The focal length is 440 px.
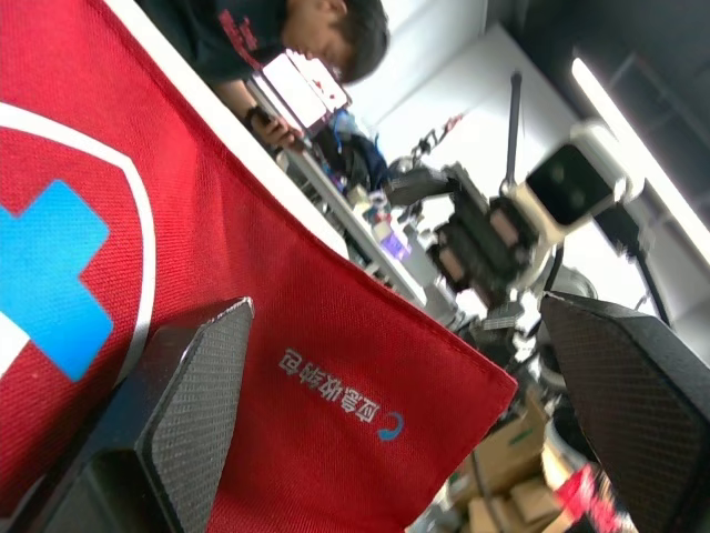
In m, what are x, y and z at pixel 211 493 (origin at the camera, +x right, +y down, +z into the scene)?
(-0.025, 0.038, 0.074)

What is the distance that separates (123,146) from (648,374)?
10.7 centimetres

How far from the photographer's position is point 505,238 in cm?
25.5

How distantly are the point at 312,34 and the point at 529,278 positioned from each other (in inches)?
35.26

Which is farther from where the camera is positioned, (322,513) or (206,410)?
(322,513)

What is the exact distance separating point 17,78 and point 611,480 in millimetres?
131

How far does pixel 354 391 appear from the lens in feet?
0.378

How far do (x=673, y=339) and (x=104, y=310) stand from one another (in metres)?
0.097

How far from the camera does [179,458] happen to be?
6.2 centimetres

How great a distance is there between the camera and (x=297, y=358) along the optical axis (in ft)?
0.375

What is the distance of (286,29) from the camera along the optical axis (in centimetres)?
95.8

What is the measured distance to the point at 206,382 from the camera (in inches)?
2.84

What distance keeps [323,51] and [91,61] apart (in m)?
0.980

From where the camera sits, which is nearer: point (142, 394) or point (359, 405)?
point (142, 394)

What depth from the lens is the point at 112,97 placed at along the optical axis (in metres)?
0.095

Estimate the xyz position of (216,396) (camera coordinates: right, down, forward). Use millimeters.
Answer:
(-25, 22, 76)

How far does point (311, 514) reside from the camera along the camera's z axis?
10.8cm

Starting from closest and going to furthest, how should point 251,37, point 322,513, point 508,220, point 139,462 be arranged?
1. point 139,462
2. point 322,513
3. point 508,220
4. point 251,37

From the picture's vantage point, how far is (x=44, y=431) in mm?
67

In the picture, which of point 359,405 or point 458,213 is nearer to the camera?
point 359,405

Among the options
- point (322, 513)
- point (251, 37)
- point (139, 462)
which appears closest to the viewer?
point (139, 462)

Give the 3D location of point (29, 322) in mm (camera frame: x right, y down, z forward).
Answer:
(-50, 8, 66)
